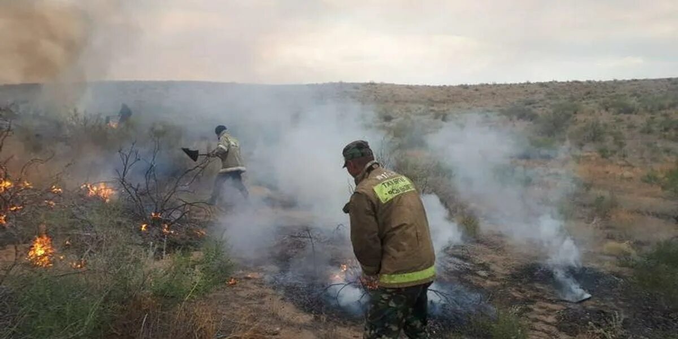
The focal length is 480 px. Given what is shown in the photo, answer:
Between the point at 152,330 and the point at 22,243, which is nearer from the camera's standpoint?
the point at 152,330

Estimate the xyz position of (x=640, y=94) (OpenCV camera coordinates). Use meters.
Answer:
(15.73, -3.90, 25.22)

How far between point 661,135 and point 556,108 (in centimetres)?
619

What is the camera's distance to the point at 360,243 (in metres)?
2.85

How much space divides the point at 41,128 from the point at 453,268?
36.6 ft

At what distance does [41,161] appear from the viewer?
593 centimetres

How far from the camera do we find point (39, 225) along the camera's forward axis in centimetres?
488

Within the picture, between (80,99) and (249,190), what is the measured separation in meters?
6.13

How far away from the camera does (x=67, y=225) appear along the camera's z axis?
493 centimetres

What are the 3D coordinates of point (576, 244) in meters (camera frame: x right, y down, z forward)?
(3.34, 1.06, 6.81)

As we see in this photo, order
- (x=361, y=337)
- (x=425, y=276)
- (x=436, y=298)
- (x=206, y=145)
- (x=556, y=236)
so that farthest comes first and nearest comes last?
1. (x=206, y=145)
2. (x=556, y=236)
3. (x=436, y=298)
4. (x=361, y=337)
5. (x=425, y=276)

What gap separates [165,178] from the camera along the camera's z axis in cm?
888

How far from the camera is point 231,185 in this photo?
781 cm

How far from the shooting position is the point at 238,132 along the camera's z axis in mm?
13844

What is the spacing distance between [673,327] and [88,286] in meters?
4.81

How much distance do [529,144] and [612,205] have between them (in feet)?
20.2

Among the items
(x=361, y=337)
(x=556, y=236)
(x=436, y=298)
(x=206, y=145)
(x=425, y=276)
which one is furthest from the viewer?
(x=206, y=145)

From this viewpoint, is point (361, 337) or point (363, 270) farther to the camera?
point (361, 337)

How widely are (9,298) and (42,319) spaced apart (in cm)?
35

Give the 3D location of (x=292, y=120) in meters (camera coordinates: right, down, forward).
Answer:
(-1.22, -1.29, 12.65)

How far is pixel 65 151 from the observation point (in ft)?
31.9

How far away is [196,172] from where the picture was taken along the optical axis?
379 inches

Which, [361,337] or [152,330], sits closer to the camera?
[152,330]
